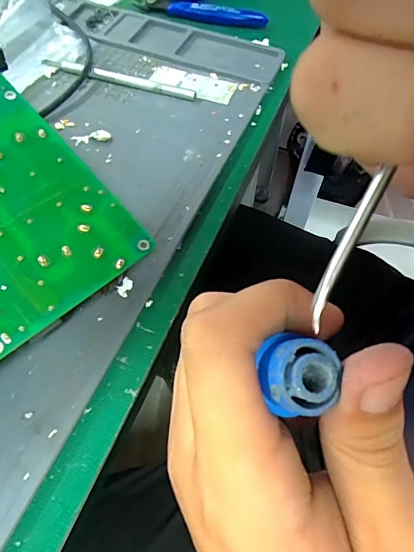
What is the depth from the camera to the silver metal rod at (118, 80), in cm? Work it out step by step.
Edges: (41, 61), (195, 97)
Real span across the line of sight ≈ 12.6 cm
Span in pixels = √((195 − 41)² + (97 − 61)²) = 158 px
Focal length ≈ 410 px
Depth = focal length × real span ÷ span in pixels = 410 × 12.6 ÷ 158 = 32.7 cm
